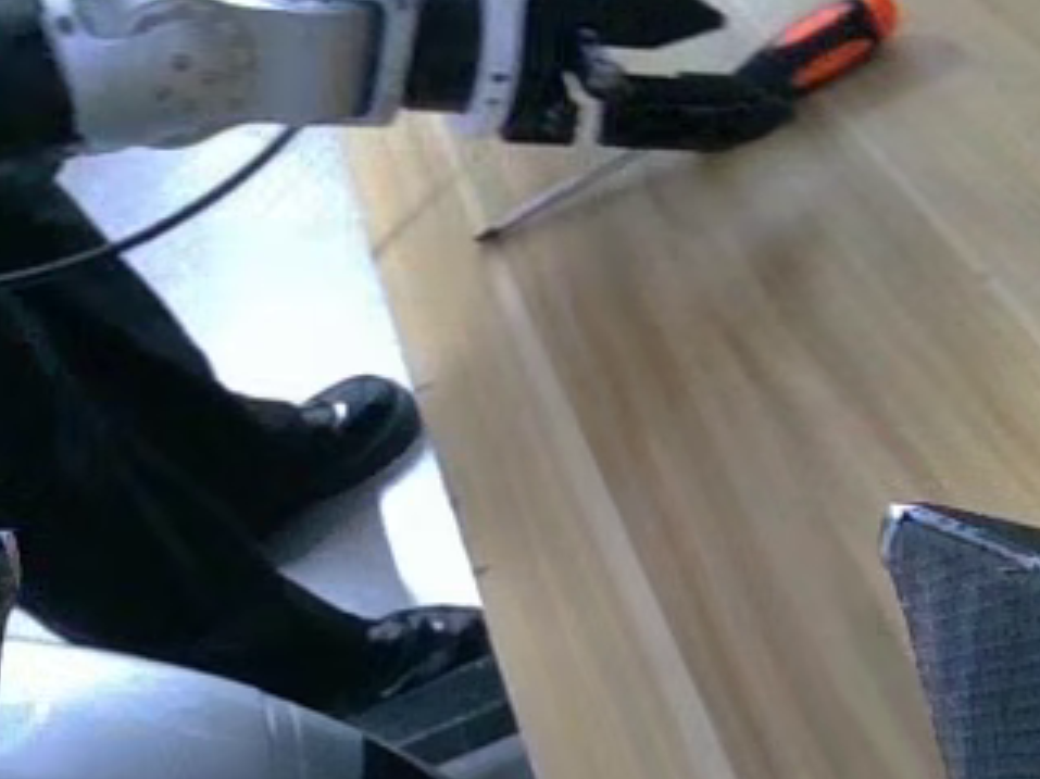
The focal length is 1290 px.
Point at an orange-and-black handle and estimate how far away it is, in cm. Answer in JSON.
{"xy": [829, 40], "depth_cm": 49.1}
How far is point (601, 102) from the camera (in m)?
0.475
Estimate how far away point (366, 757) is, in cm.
56.2
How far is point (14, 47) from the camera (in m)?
0.424
